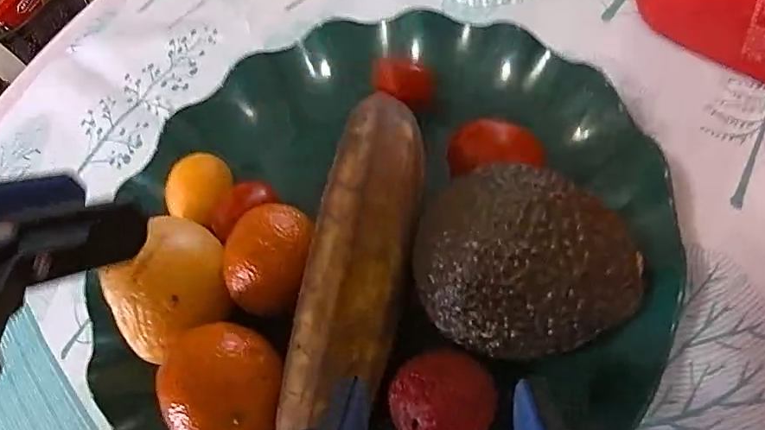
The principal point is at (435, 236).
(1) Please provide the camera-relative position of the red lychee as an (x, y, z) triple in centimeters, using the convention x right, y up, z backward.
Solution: (0.1, -4.2, -14.6)
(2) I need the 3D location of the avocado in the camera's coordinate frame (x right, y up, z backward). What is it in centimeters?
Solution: (2.3, -0.3, -13.9)
